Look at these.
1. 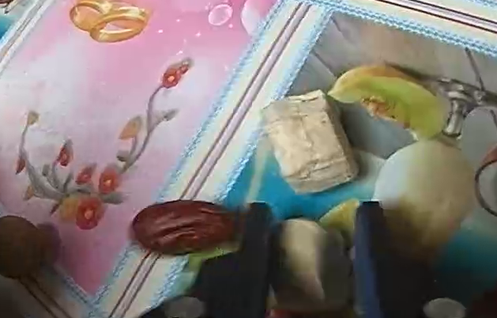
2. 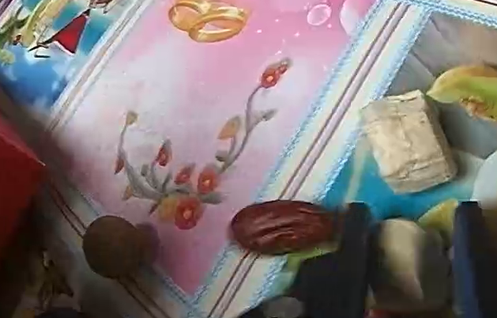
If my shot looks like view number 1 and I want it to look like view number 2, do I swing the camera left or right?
Left
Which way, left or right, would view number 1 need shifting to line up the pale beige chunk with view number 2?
Right
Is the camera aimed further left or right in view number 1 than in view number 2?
Right
